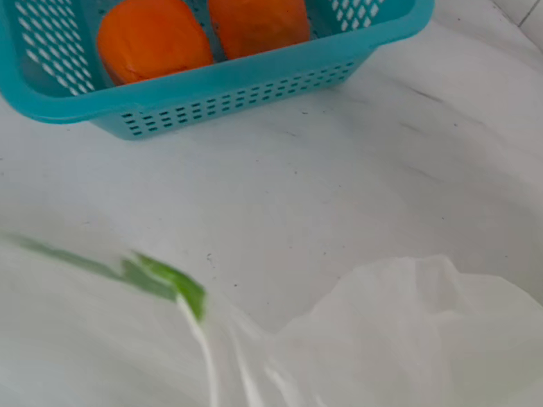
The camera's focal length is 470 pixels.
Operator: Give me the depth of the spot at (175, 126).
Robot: From the lens, the spot at (175, 126) is about 0.370 meters away.
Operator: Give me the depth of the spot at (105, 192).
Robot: From the lens, the spot at (105, 192) is about 0.362 meters away.
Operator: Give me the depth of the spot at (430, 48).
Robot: From the lens, the spot at (430, 48) is about 0.406 meters away.
